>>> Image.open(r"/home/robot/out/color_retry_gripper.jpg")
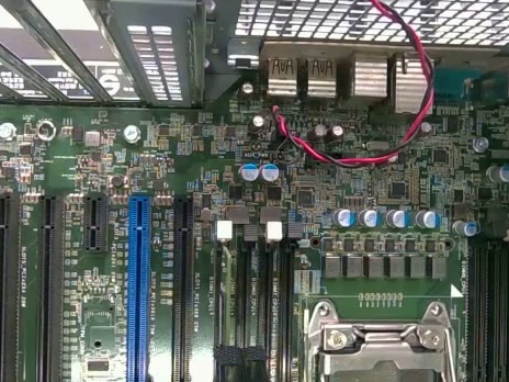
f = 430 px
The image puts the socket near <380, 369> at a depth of 0.211 metres.
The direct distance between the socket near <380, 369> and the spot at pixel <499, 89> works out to 0.143 metres.
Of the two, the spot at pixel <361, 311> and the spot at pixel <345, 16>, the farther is the spot at pixel <361, 311>.
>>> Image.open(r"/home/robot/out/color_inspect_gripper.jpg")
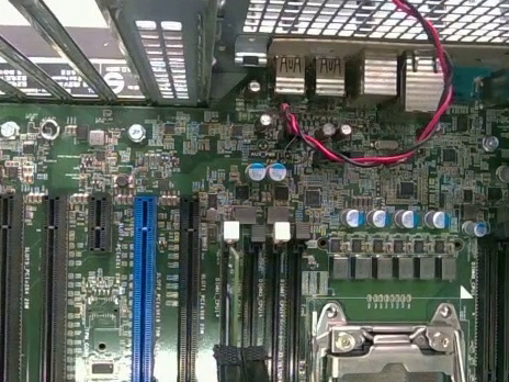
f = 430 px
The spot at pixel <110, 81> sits 0.168 metres from the camera.
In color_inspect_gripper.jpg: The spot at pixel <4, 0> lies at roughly 0.099 metres from the camera.
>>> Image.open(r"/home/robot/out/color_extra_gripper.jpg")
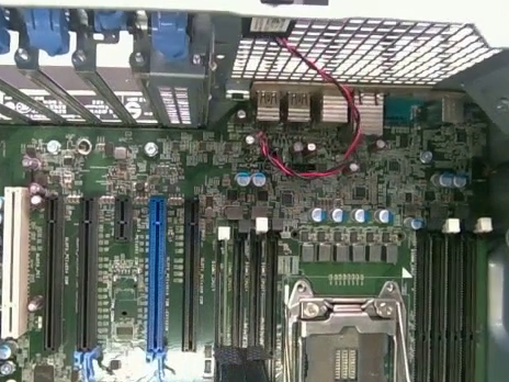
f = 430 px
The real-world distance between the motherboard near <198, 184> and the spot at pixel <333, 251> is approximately 0.093 metres.
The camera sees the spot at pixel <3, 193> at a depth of 0.248 metres.
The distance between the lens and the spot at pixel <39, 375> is 0.247 metres.
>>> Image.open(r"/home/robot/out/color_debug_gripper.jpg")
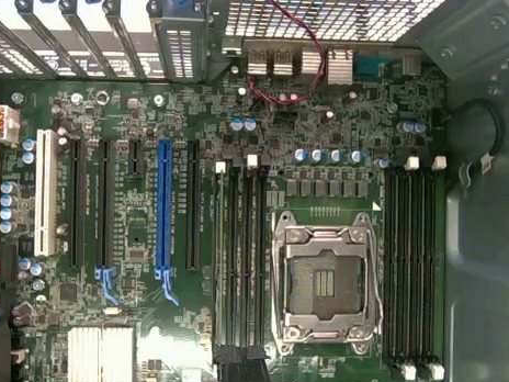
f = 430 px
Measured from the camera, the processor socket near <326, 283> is 0.318 metres away.
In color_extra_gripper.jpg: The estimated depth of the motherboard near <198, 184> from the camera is 0.264 metres.
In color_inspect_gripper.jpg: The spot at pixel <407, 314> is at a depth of 0.214 metres.
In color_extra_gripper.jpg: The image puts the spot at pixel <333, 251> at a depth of 0.272 metres.
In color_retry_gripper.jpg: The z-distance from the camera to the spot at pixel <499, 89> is 0.207 metres.
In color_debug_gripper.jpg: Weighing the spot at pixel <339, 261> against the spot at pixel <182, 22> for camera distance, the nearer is the spot at pixel <182, 22>.
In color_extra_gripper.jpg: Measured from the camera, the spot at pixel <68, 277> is 0.252 metres away.
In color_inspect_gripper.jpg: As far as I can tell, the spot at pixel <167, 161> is 0.202 metres from the camera.
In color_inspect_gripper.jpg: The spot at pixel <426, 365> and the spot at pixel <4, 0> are 0.218 metres apart.
